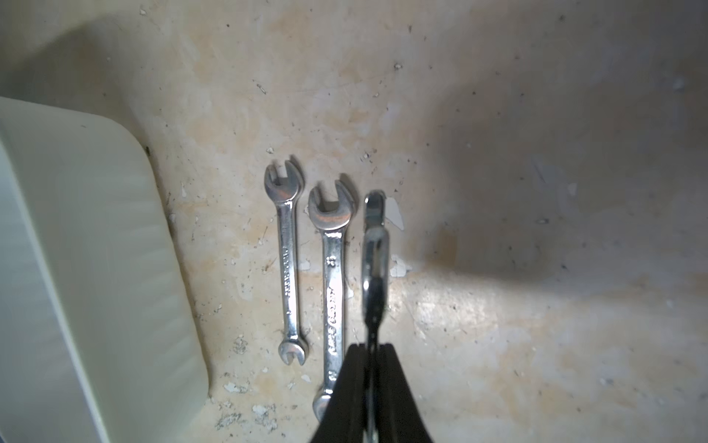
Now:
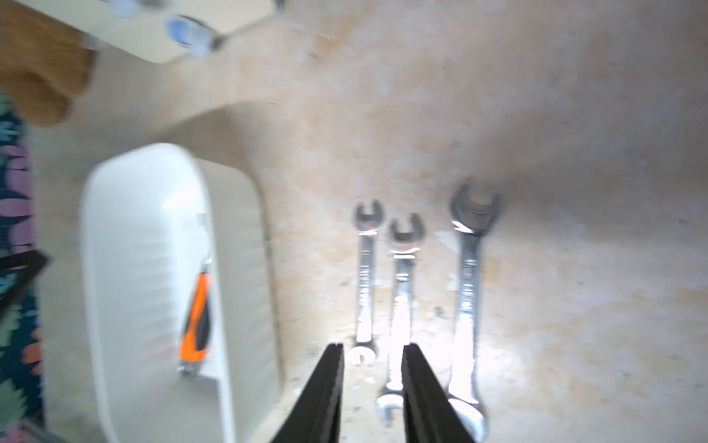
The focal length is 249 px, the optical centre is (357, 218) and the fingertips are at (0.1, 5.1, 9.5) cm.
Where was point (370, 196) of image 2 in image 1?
[285, 152]
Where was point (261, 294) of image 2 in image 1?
[166, 283]
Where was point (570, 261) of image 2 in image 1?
[551, 237]
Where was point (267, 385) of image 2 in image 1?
[187, 383]
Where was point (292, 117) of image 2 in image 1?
[172, 36]
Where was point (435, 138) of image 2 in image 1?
[366, 57]
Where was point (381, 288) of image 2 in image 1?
[310, 273]
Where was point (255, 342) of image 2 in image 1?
[164, 339]
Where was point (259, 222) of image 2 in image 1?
[153, 191]
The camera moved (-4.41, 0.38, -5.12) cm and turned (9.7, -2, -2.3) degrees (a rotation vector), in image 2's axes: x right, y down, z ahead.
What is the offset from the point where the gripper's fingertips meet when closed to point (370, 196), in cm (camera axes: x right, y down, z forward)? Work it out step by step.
In image 1: (285, 152)
Lens distortion: small
With the camera's turn undone = (285, 152) rotated by (-9.7, 2, 2.3) degrees = (298, 193)
Shift in x = 298 − 370 = -72 px
Pixels from centre = 298 − 357 = -59 px
Depth = (focal length × move right − pixels from centre × move ahead) / shift = (249 × (-4.41) − (-59) × (-5.12)) / (-72) = (-1098.09 − 302.08) / (-72) = -1400.17 / (-72) = 19.4 cm
Right of the camera = (x − centre x) × depth / focal length = (370 − 357) × 19.4 / 249 = 1.0 cm
Down from the camera = (y − centre y) × depth / focal length = (196 − 218) × 19.4 / 249 = -1.7 cm
Offset = (right, down, depth) − fingertips = (1.0, -1.7, 19.4) − (0.1, 5.1, 9.5) = (0.9, -6.8, 9.9) cm
If I closed now, would that point be between the fingertips? no
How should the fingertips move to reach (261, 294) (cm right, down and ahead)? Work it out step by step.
In image 1: (166, 283)
Lens distortion: small
With the camera's turn undone = (166, 283) rotated by (-9.7, 2, 2.3) degrees = (166, 320)
Shift in x = 166 − 261 = -95 px
Pixels from centre = 166 − 357 = -191 px
Depth = (focal length × move right − pixels from centre × move ahead) / shift = (249 × (-4.41) − (-191) × (-5.12)) / (-95) = (-1098.09 − 977.92) / (-95) = -2076.01 / (-95) = 21.9 cm
Right of the camera ≈ -8.4 cm
Down from the camera ≈ 6.3 cm
Offset = (right, down, depth) − fingertips = (-8.4, 6.3, 21.9) − (0.1, 5.1, 9.5) = (-8.5, 1.2, 12.4) cm
If I closed now, would that point be between the fingertips? no
